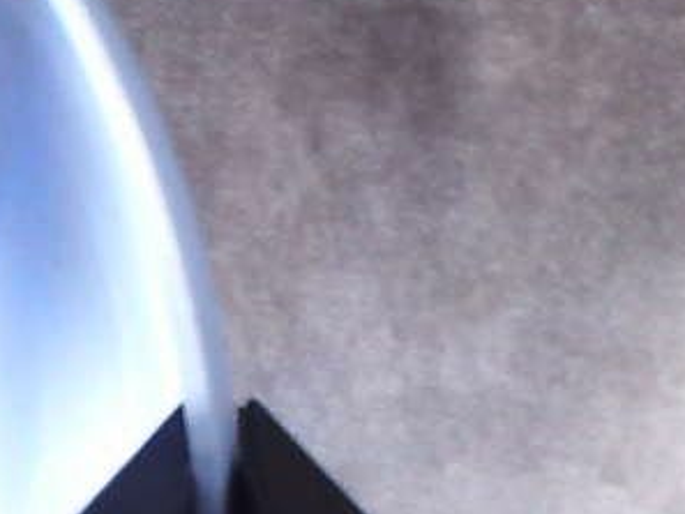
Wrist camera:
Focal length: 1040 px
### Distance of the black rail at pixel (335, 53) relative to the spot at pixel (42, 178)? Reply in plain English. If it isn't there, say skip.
skip

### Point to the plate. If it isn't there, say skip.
(38, 95)

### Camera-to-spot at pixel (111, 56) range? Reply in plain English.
The spot at pixel (111, 56) is at a depth of 0.097 meters.

